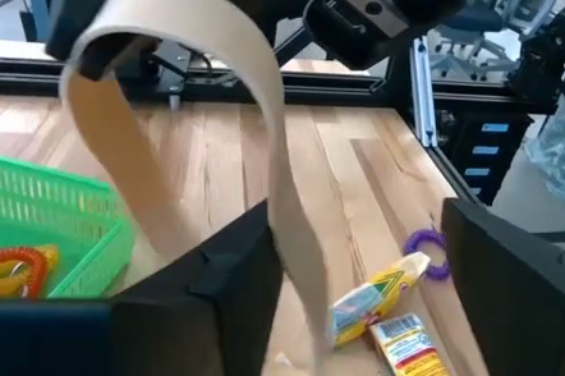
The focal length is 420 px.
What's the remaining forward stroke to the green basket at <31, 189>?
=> 18.5 centimeters
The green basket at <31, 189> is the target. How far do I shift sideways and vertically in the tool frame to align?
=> 23.5 centimeters to the left, 8.0 centimeters down
